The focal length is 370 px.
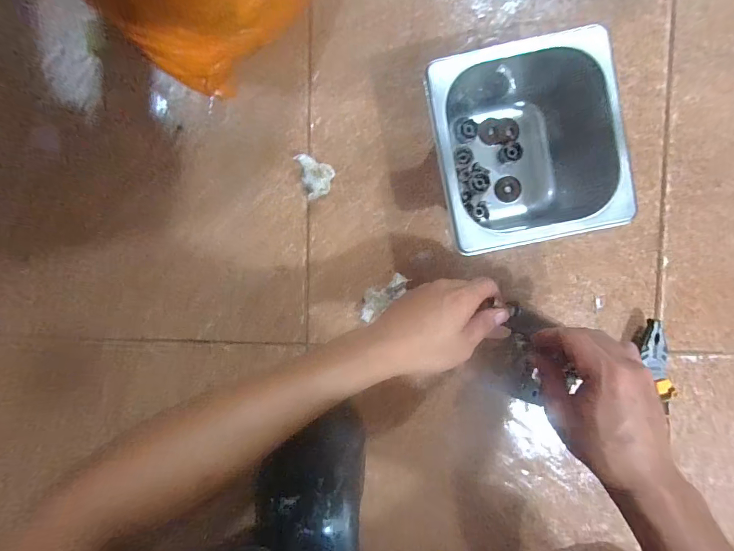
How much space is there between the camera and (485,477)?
43.4cm

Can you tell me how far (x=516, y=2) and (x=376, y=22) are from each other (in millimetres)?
153

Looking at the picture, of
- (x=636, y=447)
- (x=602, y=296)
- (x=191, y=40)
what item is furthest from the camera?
(x=602, y=296)

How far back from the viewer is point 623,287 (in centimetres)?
41.8

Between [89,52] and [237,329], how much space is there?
349 mm

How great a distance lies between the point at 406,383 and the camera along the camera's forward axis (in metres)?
0.43

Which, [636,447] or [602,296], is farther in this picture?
[602,296]

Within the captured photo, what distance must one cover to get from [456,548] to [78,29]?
73.0 cm

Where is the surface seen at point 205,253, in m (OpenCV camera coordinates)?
(-0.188, -0.025, 0.424)

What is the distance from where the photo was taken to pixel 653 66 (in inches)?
15.92

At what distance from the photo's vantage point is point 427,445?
44.1 centimetres

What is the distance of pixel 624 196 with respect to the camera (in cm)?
32.0

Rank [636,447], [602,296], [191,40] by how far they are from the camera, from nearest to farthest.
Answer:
1. [636,447]
2. [191,40]
3. [602,296]

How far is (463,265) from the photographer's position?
41.7cm

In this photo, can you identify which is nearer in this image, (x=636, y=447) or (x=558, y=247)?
(x=636, y=447)

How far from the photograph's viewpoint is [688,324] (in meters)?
0.42

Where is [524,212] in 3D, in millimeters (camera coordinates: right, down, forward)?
(177, -70, 410)

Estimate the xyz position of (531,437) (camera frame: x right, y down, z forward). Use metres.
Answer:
(0.194, 0.192, 0.431)

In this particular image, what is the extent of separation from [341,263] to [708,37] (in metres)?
0.48

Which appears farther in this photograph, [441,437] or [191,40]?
[441,437]

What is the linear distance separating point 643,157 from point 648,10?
0.16 metres

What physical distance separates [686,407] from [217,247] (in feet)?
1.89

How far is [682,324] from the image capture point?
41.9 centimetres
